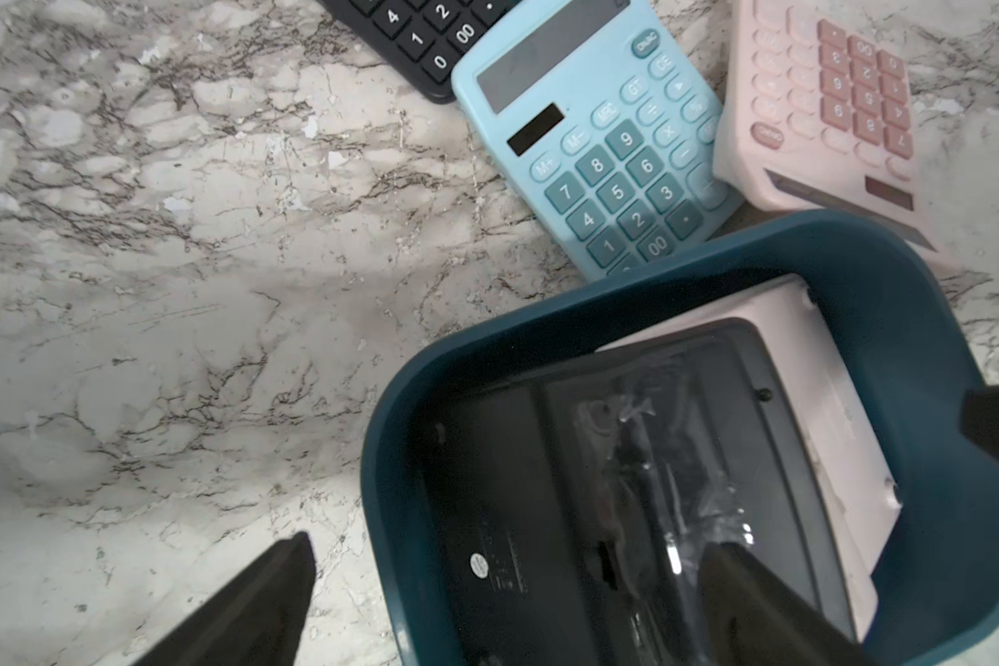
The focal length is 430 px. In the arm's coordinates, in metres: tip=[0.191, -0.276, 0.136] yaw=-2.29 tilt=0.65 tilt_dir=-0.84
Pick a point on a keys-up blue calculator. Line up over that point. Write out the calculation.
Keys-up blue calculator: pixel (593, 110)
Going straight down, the gripper lands at: (488, 492)
Offset right in the image ≈ 0.058 m
Offset up in the image ≈ 0.176 m
Image right, in the arm's axes = (cos(yaw), sin(yaw)) = (cos(-2.29), sin(-2.29)) = (-0.659, -0.752)
Image up, in the arm's axes = (-sin(yaw), cos(yaw)) = (0.752, -0.659)
Move = offset right × image right + offset up × image up = 0.058 × (-0.659, -0.752) + 0.176 × (0.752, -0.659) = (0.094, -0.160) m
Target = tip + move = (0.191, -0.276) + (0.094, -0.160) = (0.285, -0.436) m
Length of the move = √(0.094² + (-0.160)²) = 0.186 m
Lined up already (within 0.02 m)? 0.186 ≥ 0.02, so no
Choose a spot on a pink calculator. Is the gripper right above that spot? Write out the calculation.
Pink calculator: pixel (813, 144)
Going straight down, the gripper lands at: (488, 492)
Offset right in the image ≈ 0.167 m
Offset up in the image ≈ 0.153 m
Image right, in the arm's axes = (cos(yaw), sin(yaw)) = (cos(-2.29), sin(-2.29)) = (-0.659, -0.752)
Image up, in the arm's axes = (-sin(yaw), cos(yaw)) = (0.752, -0.659)
Move = offset right × image right + offset up × image up = 0.167 × (-0.659, -0.752) + 0.153 × (0.752, -0.659) = (0.005, -0.226) m
Target = tip + move = (0.191, -0.276) + (0.005, -0.226) = (0.196, -0.502) m
Length of the move = √(0.005² + (-0.226)²) = 0.226 m
Lined up (within 0.02 m)? 0.226 ≥ 0.02, so no
